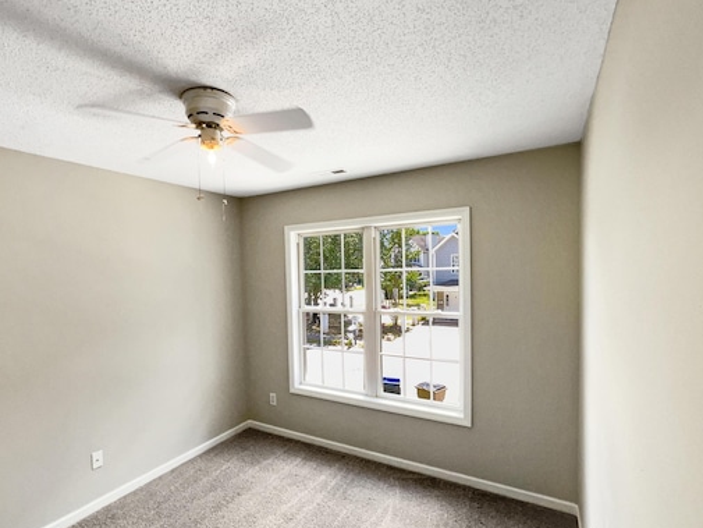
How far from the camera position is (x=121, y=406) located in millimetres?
2684

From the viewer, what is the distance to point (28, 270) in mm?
2221

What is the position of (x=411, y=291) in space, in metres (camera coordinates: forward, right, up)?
(3.18, 0.48, -0.24)

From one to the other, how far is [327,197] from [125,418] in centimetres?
242

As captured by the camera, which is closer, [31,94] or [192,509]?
[31,94]

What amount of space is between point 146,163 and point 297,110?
5.35 feet

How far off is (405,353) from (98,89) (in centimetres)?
268

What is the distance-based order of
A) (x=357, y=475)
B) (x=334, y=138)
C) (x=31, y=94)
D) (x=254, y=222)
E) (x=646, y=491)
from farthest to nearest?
1. (x=254, y=222)
2. (x=357, y=475)
3. (x=334, y=138)
4. (x=31, y=94)
5. (x=646, y=491)

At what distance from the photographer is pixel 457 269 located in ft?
9.77

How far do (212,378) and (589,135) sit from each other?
11.0 ft

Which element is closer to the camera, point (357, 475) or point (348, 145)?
point (348, 145)

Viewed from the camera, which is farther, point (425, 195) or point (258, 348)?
point (258, 348)

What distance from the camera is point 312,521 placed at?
7.84 ft

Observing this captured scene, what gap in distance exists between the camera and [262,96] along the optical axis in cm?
171

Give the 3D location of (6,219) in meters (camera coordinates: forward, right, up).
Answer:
(2.14, -2.07, 0.26)

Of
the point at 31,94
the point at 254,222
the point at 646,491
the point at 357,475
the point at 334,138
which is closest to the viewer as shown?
the point at 646,491

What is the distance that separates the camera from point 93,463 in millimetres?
2471

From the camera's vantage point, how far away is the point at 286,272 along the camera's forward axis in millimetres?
3632

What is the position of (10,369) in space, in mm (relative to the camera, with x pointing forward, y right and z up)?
(2087, -2043, -633)

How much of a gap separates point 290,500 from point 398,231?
2.22 meters

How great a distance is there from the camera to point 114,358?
8.73ft

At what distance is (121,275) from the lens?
2.76 m

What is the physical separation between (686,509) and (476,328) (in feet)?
7.19
